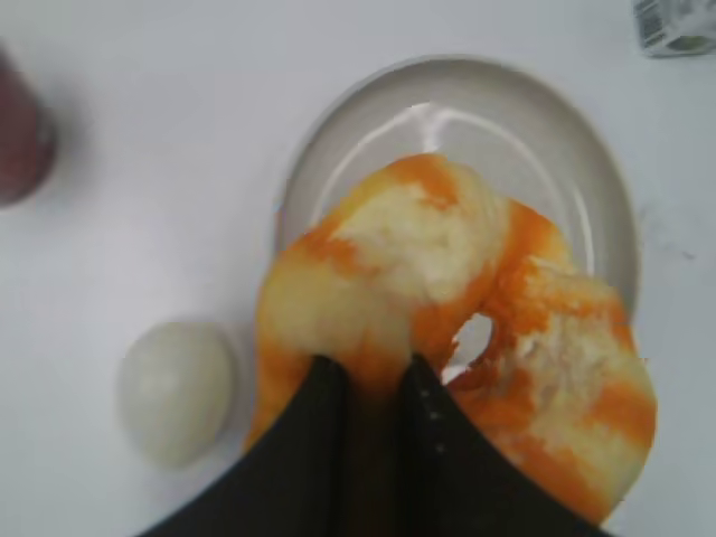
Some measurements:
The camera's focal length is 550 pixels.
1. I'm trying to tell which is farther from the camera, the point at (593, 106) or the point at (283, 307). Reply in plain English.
The point at (593, 106), it's more distant.
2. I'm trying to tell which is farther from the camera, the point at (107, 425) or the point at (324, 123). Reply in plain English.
The point at (324, 123), it's more distant.
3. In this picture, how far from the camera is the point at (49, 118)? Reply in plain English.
The depth is 10.1 inches.
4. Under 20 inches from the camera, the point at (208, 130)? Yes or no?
Yes.
